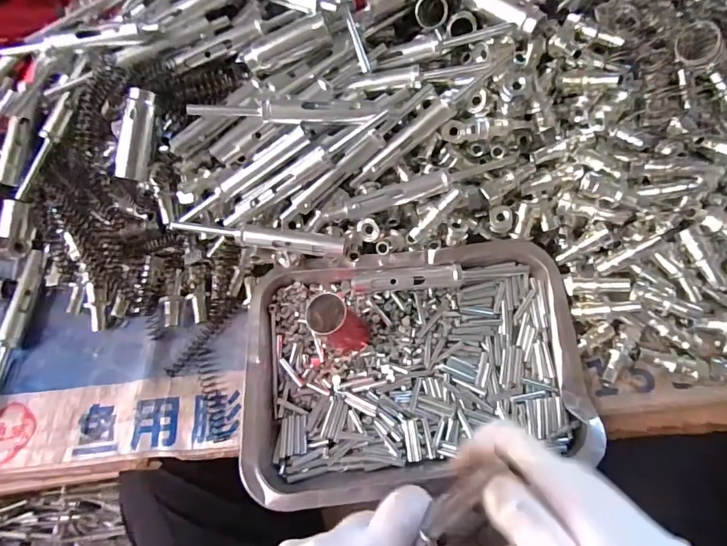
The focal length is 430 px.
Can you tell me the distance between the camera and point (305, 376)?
1.140ft

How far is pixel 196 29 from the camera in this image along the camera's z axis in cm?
35.4

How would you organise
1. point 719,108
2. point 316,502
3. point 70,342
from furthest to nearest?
point 70,342, point 719,108, point 316,502

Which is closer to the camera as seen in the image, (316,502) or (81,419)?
(316,502)

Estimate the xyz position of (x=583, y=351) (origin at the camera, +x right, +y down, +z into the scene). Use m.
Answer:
(0.175, 0.061, 0.336)

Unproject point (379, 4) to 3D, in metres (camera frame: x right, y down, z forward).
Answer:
(0.014, -0.219, 0.343)

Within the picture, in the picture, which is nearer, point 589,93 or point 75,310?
point 589,93

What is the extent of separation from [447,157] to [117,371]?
12.87 inches

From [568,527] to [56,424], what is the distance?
1.235 ft

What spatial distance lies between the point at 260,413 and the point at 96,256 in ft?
0.657

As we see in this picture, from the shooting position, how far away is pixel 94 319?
0.387 meters

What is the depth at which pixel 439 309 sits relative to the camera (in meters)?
0.356

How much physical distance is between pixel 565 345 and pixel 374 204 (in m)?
0.187

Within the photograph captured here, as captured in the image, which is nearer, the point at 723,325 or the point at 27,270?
the point at 723,325

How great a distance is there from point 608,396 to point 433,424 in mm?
143

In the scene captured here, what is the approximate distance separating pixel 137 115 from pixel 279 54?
0.389ft

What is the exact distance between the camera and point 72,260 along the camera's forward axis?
1.318 ft

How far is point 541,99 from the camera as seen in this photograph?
33.3 cm

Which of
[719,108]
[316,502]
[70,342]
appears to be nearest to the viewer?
[316,502]

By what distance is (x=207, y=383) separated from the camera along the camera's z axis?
0.364 metres

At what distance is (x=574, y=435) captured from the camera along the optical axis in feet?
1.040

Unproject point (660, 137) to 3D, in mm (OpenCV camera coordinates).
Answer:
(247, -113, 340)

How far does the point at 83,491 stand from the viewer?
0.749m
